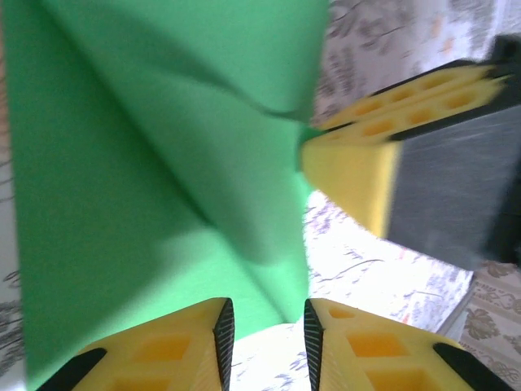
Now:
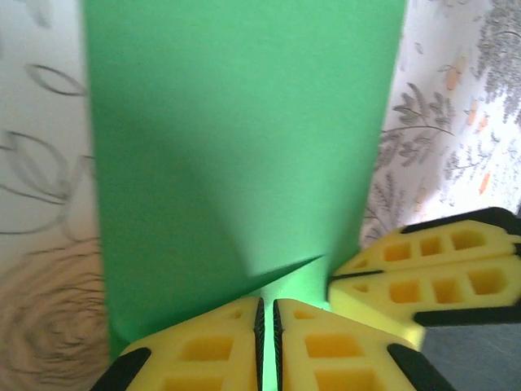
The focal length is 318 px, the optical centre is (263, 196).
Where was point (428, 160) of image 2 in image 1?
[391, 56]
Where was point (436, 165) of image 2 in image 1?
[400, 66]
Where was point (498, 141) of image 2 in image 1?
hidden
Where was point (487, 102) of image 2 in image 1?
[452, 19]
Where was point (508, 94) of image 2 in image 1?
[475, 23]
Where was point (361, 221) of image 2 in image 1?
[318, 89]
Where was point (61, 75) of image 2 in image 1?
out of view
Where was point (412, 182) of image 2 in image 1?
[374, 72]
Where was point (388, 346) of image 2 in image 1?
on the gripper
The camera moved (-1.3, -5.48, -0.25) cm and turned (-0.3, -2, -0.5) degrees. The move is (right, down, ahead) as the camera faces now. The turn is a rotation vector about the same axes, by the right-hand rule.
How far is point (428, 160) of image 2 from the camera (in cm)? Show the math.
In image 1: (391, 56)
Lens distortion: small
Corrected for the turn = (391, 56) rotated by (0.3, 2, 0.5) degrees = (406, 53)
Parallax in y = 53 - 160 = -107 px
Pixels from centre = 53 - 196 = -143 px
Depth = (focal length * move down - pixels from centre * move ahead) / parallax = (318 * (-5.48) - (-143) * (-0.25)) / (-107) = (-1742.64 - 35.75) / (-107) = -1778.39 / (-107) = 16.6 cm
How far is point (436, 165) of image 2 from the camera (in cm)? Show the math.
In image 1: (400, 66)
Lens distortion: small
Corrected for the turn = (400, 66) rotated by (0.3, 2, 0.5) degrees = (415, 63)
Parallax in y = 63 - 165 = -102 px
Pixels from centre = 63 - 196 = -133 px
Depth = (focal length * move down - pixels from centre * move ahead) / parallax = (318 * (-5.48) - (-133) * (-0.25)) / (-102) = (-1742.64 - 33.25) / (-102) = -1775.89 / (-102) = 17.4 cm
